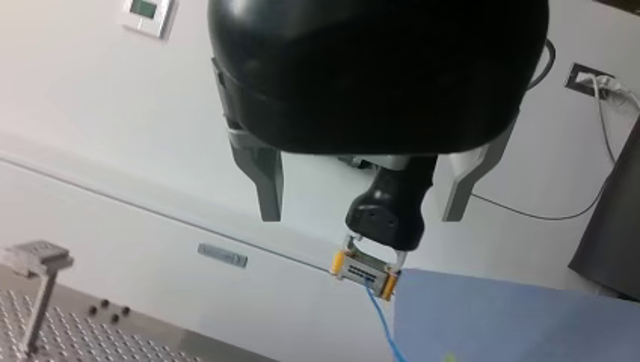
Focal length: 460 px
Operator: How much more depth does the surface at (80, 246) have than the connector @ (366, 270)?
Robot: Roughly 63.2 cm
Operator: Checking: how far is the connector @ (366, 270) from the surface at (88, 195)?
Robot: Roughly 86.2 cm
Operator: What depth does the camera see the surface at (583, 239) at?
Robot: Roughly 121.5 cm
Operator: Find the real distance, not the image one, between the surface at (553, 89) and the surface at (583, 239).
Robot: Roughly 40.1 cm
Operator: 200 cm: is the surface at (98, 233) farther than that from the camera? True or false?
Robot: False
